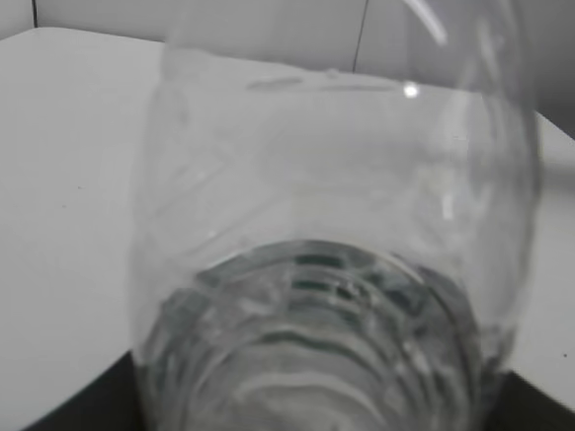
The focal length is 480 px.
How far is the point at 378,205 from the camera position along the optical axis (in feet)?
1.05

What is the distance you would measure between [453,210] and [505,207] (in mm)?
41

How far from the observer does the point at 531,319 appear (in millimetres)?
238

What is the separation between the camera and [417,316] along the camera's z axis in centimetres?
11.0

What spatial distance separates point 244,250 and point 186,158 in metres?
0.11

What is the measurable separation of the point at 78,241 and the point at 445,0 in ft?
1.62

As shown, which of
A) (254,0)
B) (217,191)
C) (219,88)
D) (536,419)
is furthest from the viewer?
(254,0)

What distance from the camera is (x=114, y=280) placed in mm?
223

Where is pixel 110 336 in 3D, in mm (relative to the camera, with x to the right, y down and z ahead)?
(-69, 47, 195)

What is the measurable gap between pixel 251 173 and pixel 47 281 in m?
0.15

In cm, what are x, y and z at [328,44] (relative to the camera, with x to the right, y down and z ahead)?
(5.1, -21.2, 59.5)

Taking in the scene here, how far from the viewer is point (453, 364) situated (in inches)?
3.54

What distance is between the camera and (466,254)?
0.940ft

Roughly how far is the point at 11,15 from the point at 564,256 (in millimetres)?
586

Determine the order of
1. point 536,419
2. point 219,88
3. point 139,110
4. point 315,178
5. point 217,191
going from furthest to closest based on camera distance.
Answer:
1. point 219,88
2. point 139,110
3. point 315,178
4. point 217,191
5. point 536,419

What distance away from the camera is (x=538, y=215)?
33.4 centimetres

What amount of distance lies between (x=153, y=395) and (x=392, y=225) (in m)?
0.24

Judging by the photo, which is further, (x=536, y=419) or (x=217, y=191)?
(x=217, y=191)

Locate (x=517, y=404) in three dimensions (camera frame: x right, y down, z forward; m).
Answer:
(0.035, 0.029, 0.076)

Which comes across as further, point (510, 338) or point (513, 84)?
point (513, 84)

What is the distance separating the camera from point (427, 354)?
100mm

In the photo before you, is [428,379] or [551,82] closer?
[428,379]

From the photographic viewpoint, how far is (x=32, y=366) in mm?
178
